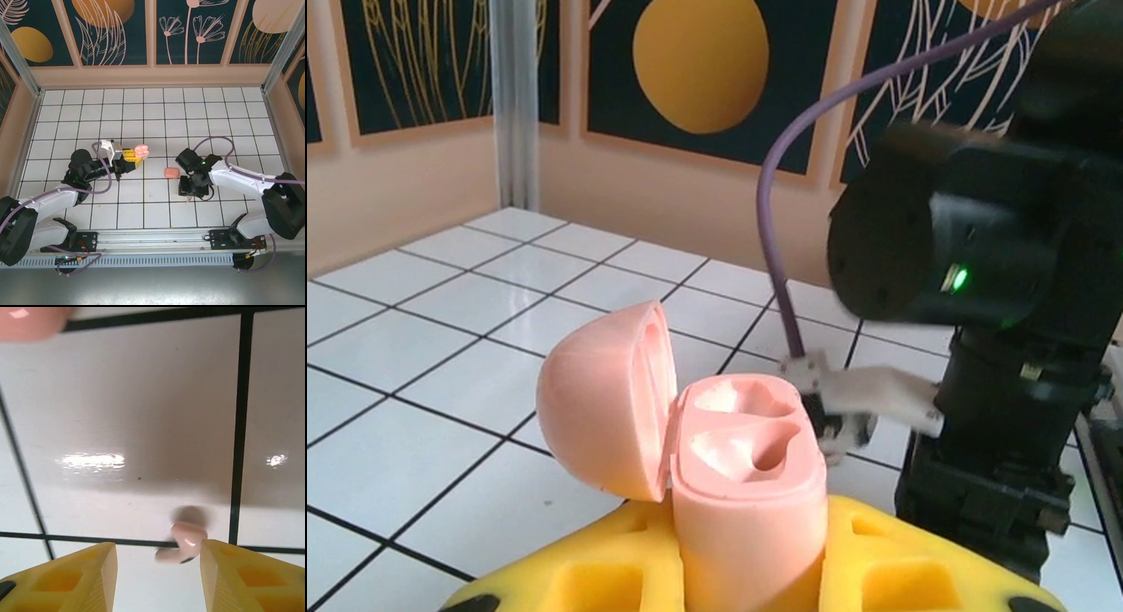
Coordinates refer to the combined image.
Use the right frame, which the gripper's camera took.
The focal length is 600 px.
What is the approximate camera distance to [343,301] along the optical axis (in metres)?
0.547

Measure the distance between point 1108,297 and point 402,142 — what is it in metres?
0.714

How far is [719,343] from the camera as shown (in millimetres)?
563

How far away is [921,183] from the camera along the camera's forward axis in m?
0.187

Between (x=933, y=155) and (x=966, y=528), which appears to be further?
(x=966, y=528)

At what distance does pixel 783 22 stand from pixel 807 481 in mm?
706

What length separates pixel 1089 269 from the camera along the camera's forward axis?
0.710 ft

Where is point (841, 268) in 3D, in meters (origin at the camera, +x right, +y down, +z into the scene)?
(0.048, -0.014, 0.225)

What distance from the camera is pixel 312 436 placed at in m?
0.393

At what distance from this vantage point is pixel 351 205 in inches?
25.62

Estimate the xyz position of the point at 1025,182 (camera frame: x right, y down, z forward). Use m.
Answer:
(0.102, -0.041, 0.193)

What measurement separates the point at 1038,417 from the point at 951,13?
0.537 metres

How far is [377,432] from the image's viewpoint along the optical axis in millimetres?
401

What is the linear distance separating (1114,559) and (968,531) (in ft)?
0.684

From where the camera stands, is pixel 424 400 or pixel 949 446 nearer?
pixel 949 446

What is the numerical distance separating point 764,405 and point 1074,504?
1.392 feet

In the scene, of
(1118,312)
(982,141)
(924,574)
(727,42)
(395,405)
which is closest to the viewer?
(924,574)

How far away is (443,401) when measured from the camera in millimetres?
438

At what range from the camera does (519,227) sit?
30.12 inches

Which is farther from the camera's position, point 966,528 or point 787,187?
point 787,187

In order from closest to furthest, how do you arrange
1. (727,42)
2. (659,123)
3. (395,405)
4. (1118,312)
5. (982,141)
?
(982,141)
(1118,312)
(395,405)
(727,42)
(659,123)

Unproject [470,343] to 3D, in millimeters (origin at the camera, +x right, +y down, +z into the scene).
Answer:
(-208, 32, 513)

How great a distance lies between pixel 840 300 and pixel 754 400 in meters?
0.134
